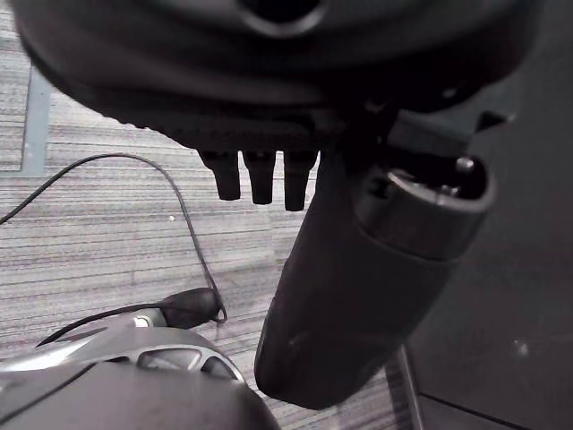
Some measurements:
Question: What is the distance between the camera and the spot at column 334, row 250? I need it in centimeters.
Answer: 6.3 cm

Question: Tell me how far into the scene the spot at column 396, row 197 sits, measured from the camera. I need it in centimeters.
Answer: 5.1 cm

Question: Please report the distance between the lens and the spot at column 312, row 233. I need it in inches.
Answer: 2.7 in

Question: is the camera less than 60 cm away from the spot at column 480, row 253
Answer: Yes

